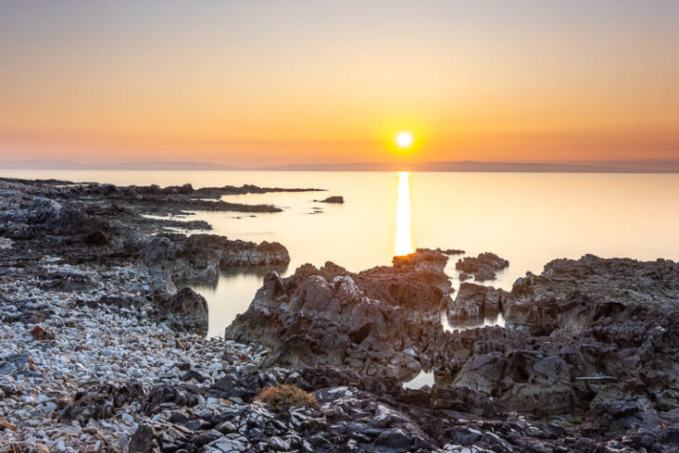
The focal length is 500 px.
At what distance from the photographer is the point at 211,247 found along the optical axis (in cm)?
2868

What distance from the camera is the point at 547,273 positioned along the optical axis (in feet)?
90.1

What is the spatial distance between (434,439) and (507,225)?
48.3 meters

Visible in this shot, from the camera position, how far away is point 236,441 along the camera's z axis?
23.8 feet

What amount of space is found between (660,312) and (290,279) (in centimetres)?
1223

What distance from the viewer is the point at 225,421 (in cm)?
790

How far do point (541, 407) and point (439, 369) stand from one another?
314 centimetres

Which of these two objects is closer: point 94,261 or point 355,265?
point 94,261

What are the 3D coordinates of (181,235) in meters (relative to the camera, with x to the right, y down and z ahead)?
(-11.39, 0.67, 34.81)

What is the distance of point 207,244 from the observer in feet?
94.3

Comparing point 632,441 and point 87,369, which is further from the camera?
point 87,369

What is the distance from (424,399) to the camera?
9889mm

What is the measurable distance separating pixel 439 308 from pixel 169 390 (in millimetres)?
14170

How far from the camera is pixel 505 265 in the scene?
3310cm

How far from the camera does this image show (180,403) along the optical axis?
28.6 feet

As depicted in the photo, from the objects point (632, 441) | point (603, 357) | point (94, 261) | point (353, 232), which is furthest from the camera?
point (353, 232)

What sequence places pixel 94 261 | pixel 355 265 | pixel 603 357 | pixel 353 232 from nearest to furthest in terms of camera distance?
1. pixel 603 357
2. pixel 94 261
3. pixel 355 265
4. pixel 353 232

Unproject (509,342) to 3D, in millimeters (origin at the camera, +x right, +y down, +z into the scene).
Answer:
(4563, 3119, 14063)

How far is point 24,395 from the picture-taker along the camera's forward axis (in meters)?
8.49

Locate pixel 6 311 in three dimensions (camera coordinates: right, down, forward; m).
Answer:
(-9.22, 2.37, 13.13)

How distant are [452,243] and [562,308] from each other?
24097mm

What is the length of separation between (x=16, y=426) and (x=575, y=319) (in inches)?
637

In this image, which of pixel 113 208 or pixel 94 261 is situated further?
pixel 113 208
